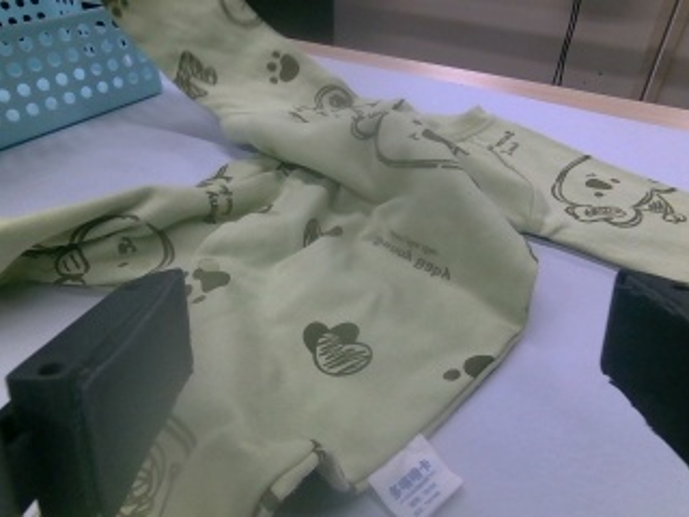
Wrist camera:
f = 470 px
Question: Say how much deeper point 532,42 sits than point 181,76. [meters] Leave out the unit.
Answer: 0.962

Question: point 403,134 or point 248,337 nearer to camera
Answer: point 248,337

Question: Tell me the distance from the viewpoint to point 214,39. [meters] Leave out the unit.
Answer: 0.368

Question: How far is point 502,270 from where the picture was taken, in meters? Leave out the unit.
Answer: 0.209

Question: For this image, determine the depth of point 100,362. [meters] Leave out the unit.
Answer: 0.062

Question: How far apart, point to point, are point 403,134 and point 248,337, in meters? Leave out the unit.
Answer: 0.130

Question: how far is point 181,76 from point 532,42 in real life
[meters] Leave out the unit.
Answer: 1.269

